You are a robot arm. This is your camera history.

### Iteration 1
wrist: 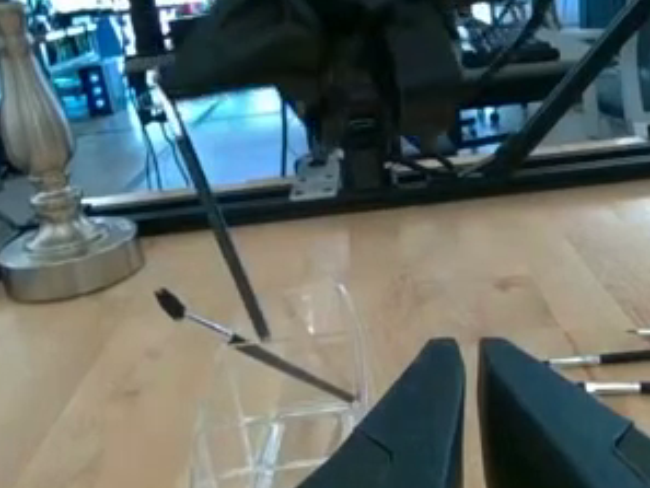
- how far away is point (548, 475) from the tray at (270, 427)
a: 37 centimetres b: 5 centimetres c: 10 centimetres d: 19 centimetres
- a
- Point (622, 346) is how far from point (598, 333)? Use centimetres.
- 2 centimetres.

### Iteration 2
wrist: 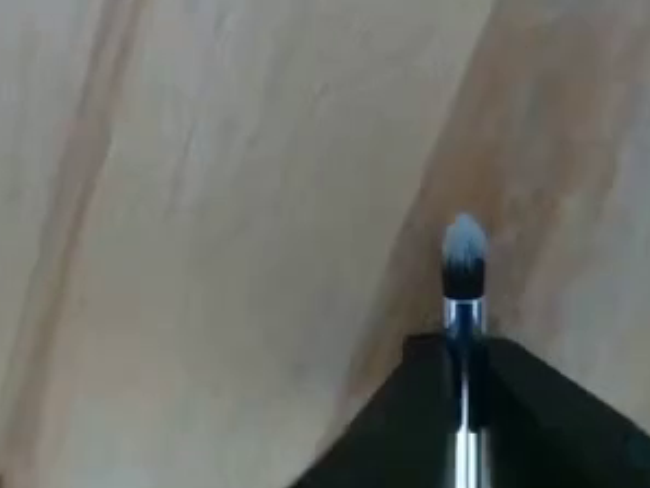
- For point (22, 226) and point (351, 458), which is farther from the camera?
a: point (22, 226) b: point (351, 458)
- a
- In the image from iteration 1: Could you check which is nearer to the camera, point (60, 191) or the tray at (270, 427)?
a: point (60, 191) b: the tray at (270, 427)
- b
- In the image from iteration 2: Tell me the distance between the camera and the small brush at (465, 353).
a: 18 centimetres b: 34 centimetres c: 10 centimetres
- c
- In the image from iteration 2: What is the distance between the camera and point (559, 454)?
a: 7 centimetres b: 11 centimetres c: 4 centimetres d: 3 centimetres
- a
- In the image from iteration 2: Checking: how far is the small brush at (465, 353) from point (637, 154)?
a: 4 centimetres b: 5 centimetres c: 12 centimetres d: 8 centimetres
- a
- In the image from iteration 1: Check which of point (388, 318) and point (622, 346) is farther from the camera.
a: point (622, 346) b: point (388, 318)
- b
